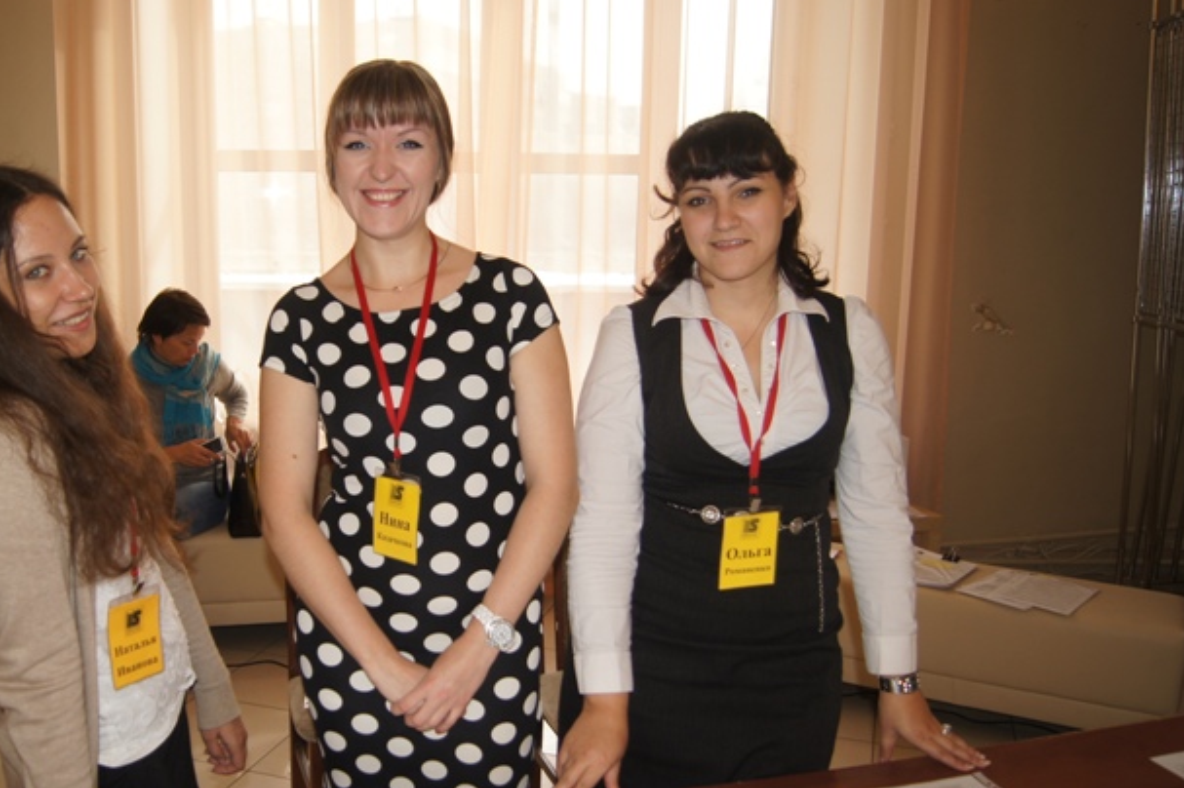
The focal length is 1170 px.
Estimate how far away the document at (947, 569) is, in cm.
363.7
